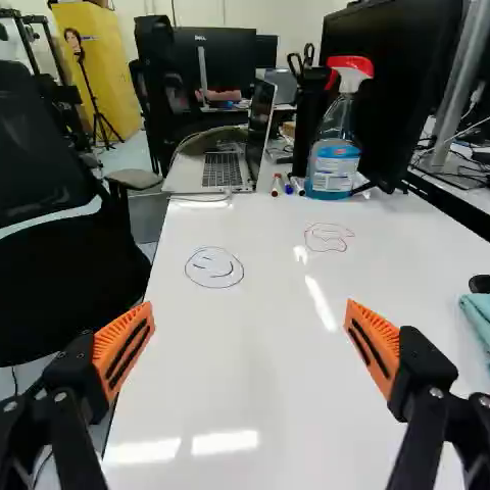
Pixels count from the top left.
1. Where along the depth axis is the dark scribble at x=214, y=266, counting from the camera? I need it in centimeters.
The camera is 38.3 centimeters from the dark scribble at x=214, y=266.
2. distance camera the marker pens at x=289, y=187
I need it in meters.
Roughly 0.599 meters.
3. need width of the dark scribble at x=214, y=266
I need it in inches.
Looks like 3.6 inches.
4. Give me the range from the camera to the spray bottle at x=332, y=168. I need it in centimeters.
About 53.0 centimeters from the camera.
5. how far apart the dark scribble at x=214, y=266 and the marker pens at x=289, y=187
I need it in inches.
It's about 12.7 inches.
